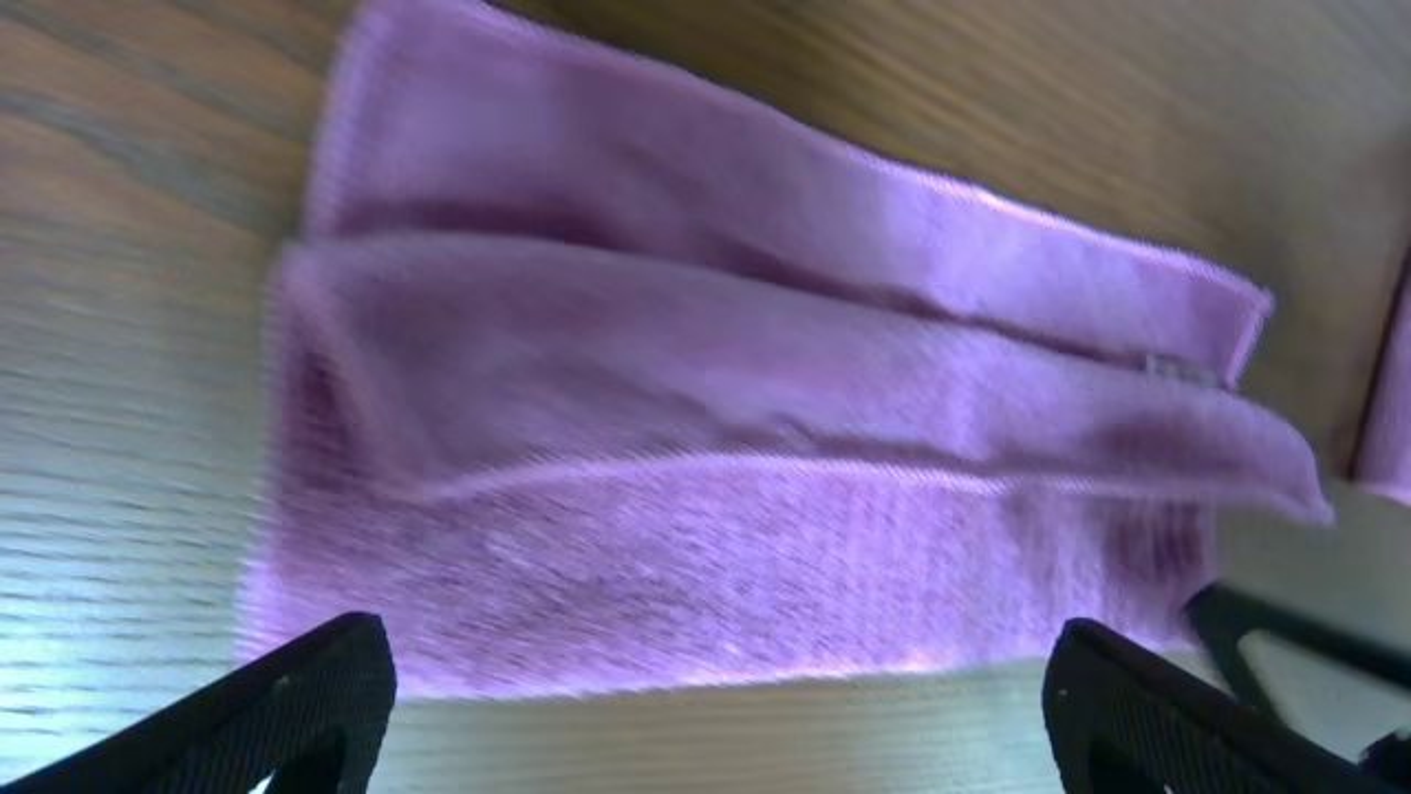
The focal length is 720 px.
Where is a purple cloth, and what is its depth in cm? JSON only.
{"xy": [746, 411], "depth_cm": 17.5}
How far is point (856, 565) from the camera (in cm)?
20.3
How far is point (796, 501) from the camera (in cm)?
19.1
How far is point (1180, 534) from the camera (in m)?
0.259
